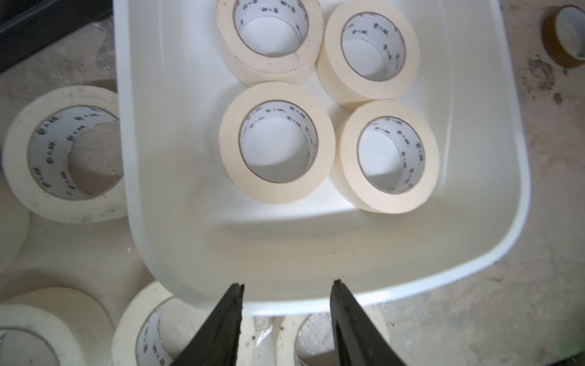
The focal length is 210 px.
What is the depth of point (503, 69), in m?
0.191
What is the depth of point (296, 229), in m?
0.231
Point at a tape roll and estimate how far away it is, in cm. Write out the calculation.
Position in the image: (271, 104)
Endpoints: (271, 82), (284, 203)
Apparent size = √((284 - 271)² + (203 - 82)²) = 122 px
Actual size ≈ 11.5 cm
Depth = focal length × actual size / apparent size = 210 × 11.5 / 122 = 19.8 cm
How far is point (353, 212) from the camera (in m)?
0.244
